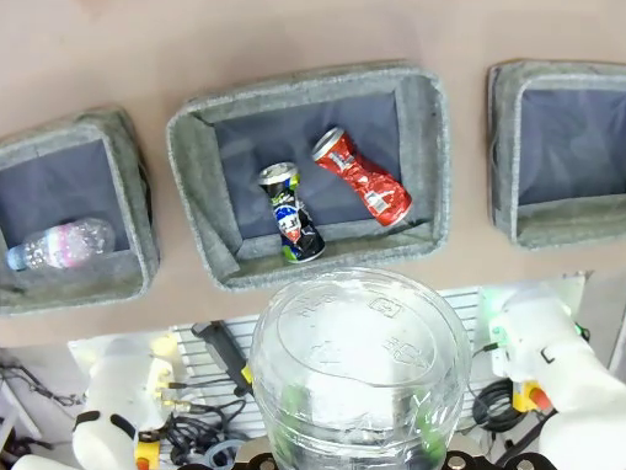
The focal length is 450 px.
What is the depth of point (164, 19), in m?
0.41
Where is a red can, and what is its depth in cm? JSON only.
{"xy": [389, 202], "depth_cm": 50.4}
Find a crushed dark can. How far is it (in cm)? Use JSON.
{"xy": [279, 179], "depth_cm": 47.4}
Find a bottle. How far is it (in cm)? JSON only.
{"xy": [69, 245], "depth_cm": 49.3}
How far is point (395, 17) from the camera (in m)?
0.43
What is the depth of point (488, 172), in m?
0.54
